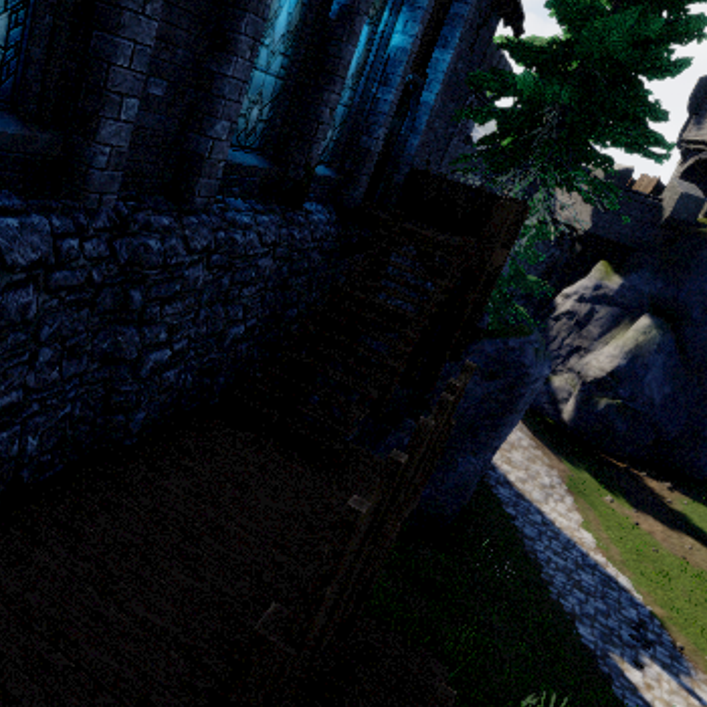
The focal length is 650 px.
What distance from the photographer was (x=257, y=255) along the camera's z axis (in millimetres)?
9694

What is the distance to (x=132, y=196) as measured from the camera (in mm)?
7197

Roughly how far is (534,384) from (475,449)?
2.33 m

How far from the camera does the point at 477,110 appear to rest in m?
17.2

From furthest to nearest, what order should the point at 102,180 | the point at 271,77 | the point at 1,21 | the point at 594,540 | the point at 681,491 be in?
the point at 681,491
the point at 594,540
the point at 271,77
the point at 102,180
the point at 1,21

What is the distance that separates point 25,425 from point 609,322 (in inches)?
1227

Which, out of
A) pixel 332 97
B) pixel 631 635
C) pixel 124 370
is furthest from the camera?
pixel 631 635

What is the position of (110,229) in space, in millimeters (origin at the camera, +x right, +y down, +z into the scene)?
(-2662, -1358, 6648)

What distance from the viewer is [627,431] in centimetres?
3119

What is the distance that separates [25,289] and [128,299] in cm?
172

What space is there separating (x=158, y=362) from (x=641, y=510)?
23407mm

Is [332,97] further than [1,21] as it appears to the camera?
Yes

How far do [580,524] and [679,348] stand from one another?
42.2 feet

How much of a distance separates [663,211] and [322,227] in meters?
27.0

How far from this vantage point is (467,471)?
1800cm

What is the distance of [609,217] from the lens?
3550 centimetres

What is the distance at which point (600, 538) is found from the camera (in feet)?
75.6

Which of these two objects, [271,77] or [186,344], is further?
[271,77]

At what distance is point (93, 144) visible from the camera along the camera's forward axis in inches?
230

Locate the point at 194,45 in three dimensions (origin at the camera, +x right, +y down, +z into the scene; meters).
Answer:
(-1.85, -3.57, 7.17)

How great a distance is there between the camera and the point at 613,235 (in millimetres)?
35459

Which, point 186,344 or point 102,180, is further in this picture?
point 186,344

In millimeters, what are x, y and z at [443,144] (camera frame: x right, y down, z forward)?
(2506, -6254, 19887)
